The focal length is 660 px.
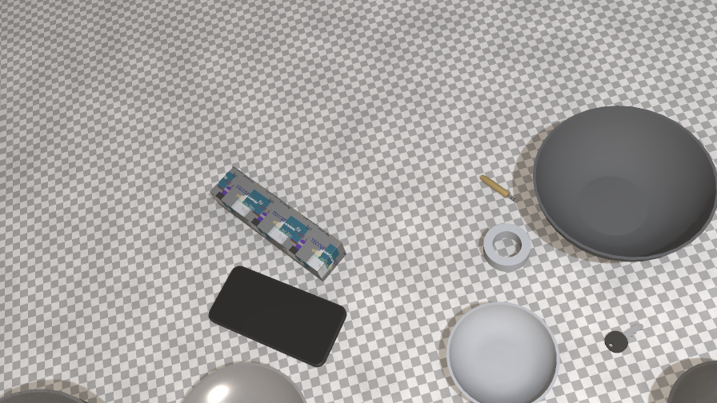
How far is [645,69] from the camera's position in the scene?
843 mm

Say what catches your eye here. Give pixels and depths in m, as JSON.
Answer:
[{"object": "key", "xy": [621, 338], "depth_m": 0.693}, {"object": "box", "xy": [279, 223], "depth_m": 0.780}, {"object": "bowl", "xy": [502, 354], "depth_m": 0.703}]

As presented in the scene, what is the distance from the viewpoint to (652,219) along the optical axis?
74.4cm

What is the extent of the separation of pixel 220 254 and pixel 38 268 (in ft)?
0.795

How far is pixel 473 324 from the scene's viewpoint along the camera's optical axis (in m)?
0.711

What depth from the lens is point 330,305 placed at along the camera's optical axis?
2.471ft

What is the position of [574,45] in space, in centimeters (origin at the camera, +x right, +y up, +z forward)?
(28.7, 20.6, 87.6)

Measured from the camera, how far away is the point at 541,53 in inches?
34.59

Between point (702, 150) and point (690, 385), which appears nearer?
point (690, 385)

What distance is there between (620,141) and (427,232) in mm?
248

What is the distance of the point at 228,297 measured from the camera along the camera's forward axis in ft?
2.548

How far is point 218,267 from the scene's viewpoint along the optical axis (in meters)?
0.806

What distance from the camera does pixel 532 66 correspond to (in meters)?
0.871

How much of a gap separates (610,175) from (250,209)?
42.8cm

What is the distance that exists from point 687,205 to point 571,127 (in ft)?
0.492

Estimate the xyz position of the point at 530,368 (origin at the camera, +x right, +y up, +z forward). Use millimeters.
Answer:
(180, -175, 692)

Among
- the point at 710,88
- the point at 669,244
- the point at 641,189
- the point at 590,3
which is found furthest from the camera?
the point at 590,3

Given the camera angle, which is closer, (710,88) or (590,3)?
(710,88)
